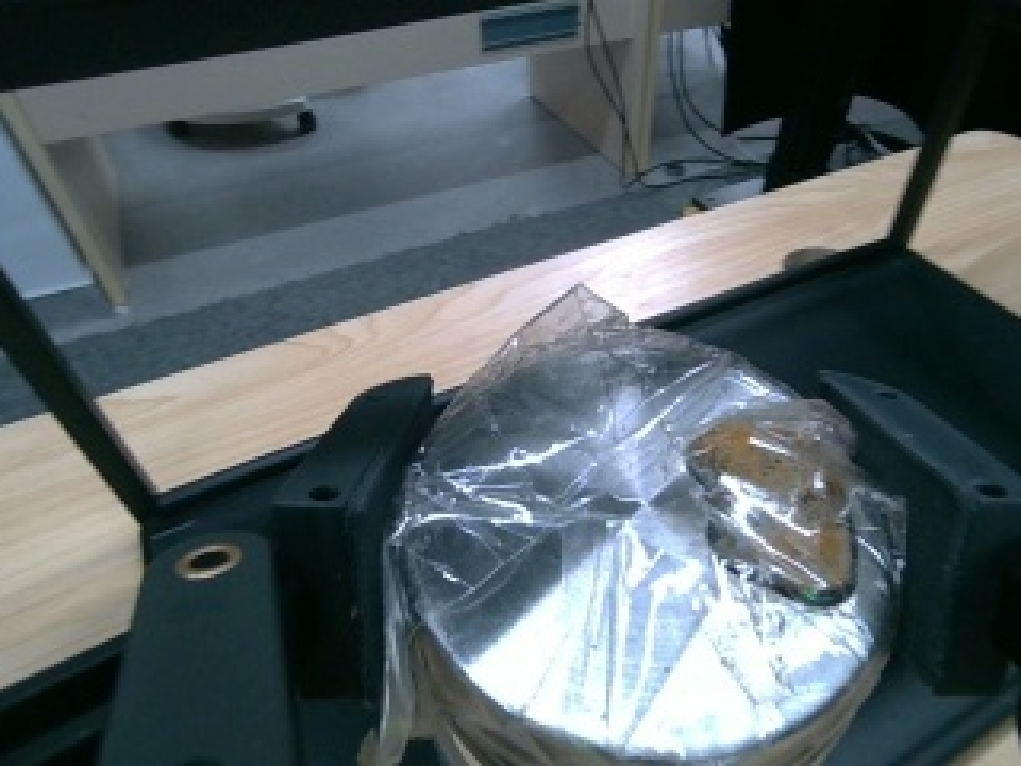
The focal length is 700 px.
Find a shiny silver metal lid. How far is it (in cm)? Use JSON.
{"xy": [626, 623], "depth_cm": 6.9}
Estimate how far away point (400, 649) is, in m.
0.075
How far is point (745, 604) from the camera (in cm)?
7.0
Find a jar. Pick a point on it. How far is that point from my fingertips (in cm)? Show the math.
Where the fingertips would meet: at (610, 430), depth ~ 11.4 cm
Jar: at (642, 560), depth ~ 7.2 cm
Forward = object depth - fingertip depth = 7.2 - 11.4 = -4.2 cm
Right of the fingertips ~ 0.0 cm
Down from the fingertips ~ 1.1 cm
Distance = sqrt(forward**2 + right**2 + down**2) = sqrt((-4.2)**2 + 0.0**2 + 1.1**2) = 4.3 cm
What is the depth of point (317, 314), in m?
1.416
